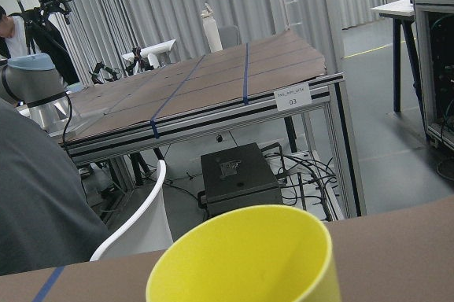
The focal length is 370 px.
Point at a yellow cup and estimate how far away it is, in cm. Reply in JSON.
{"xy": [249, 282], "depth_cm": 19.8}
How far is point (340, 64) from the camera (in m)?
0.85
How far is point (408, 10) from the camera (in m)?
2.03
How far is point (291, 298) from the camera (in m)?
0.19
